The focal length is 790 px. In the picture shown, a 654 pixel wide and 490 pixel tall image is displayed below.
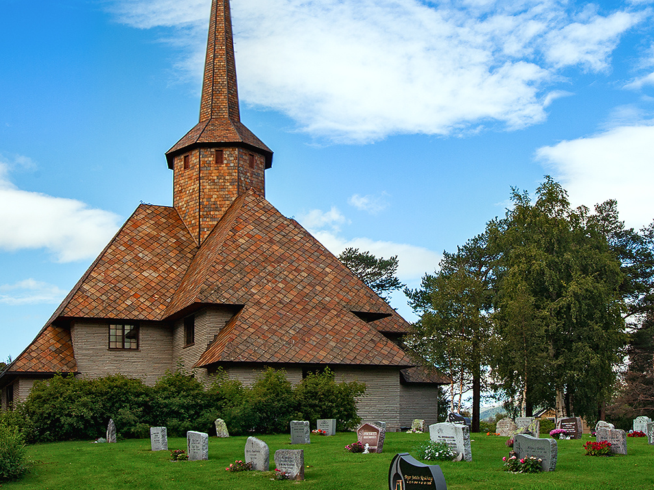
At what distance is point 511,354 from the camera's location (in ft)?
109

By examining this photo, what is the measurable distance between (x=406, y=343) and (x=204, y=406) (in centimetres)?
1583

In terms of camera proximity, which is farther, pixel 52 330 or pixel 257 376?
pixel 52 330

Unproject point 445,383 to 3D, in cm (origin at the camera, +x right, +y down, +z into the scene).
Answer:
(538, 629, 3566)

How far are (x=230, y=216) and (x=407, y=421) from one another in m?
12.7

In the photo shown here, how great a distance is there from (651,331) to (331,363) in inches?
1099

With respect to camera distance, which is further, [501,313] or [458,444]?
[501,313]

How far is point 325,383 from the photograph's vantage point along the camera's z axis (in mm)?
27220

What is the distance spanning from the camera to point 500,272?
39274mm

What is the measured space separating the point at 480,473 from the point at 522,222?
74.8 ft

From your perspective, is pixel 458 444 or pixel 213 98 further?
pixel 213 98

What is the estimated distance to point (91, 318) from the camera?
33.2 metres

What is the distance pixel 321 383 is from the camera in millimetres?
27087

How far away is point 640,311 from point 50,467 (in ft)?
133

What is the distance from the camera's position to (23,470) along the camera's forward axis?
17932 mm

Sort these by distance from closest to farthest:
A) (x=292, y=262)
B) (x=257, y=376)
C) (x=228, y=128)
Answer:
(x=257, y=376), (x=292, y=262), (x=228, y=128)

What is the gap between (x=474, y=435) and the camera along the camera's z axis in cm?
2747

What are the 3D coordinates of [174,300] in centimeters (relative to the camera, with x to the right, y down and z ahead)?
(-659, 238, 3484)

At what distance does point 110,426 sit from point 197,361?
6320mm

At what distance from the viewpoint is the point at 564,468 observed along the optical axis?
16462 millimetres

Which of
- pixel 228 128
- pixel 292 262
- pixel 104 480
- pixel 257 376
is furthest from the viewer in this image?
pixel 228 128

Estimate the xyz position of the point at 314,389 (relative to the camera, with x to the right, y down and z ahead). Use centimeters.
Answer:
(-38, 488, 2687)

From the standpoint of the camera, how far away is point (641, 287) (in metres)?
49.9
